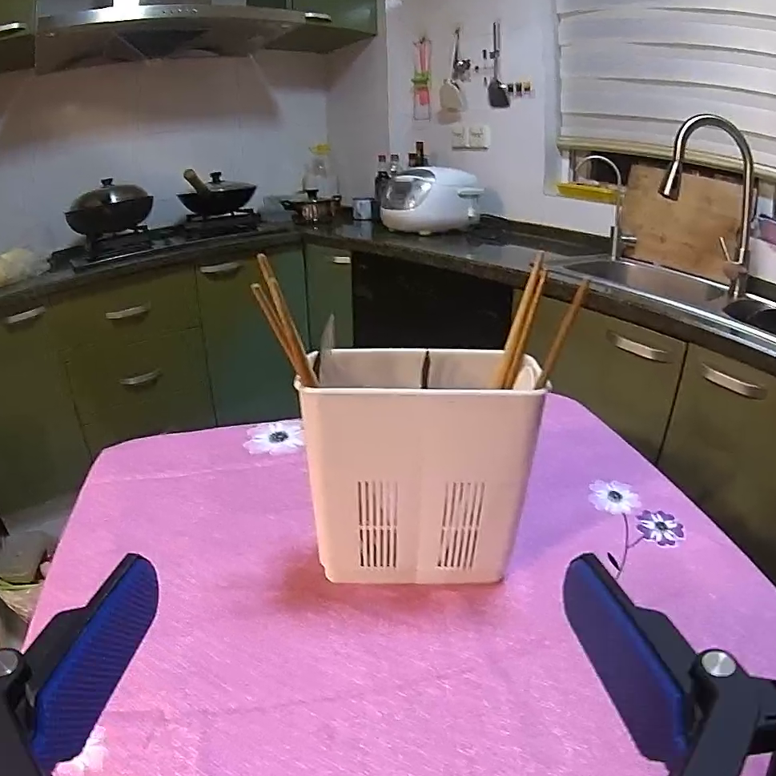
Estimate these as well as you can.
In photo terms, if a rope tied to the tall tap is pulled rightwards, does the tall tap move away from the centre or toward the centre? Away from the centre
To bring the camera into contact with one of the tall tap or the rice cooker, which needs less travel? The tall tap
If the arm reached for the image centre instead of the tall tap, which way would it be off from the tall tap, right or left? Left
